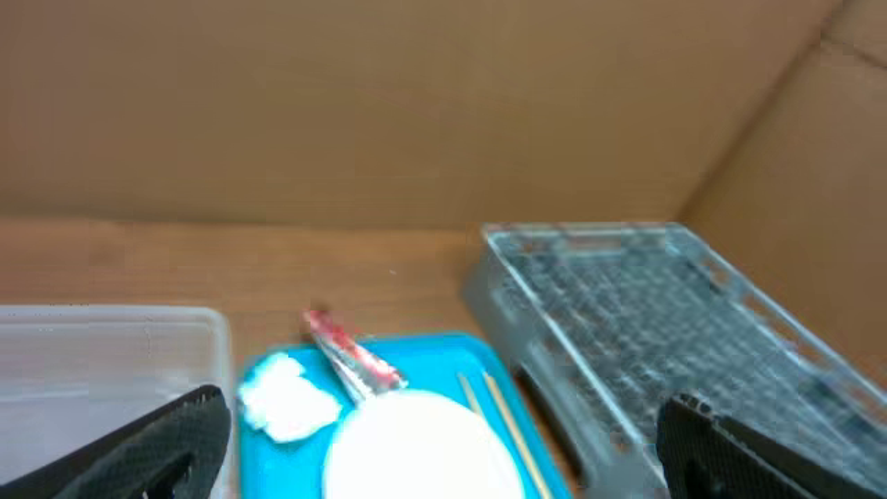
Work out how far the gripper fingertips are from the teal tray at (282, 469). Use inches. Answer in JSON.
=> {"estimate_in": 14.9}
